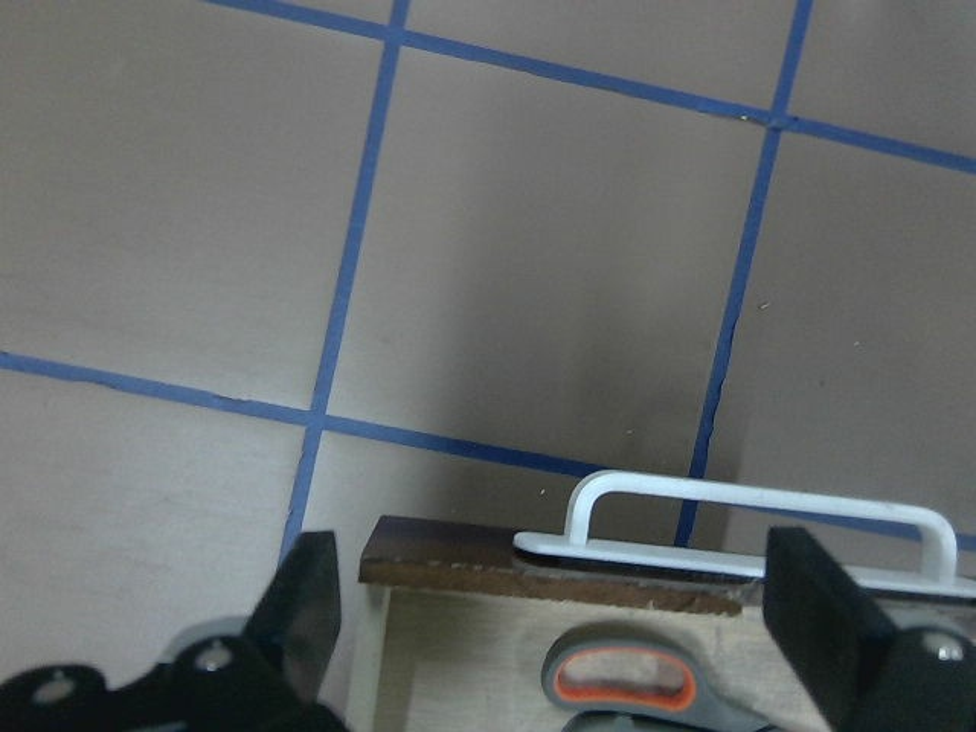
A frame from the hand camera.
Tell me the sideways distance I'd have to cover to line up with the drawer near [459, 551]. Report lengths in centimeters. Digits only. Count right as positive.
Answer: -2.9
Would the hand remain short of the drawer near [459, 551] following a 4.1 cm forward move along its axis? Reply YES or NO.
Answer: YES.
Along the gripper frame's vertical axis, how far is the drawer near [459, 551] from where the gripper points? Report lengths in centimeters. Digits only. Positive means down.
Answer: 5.3
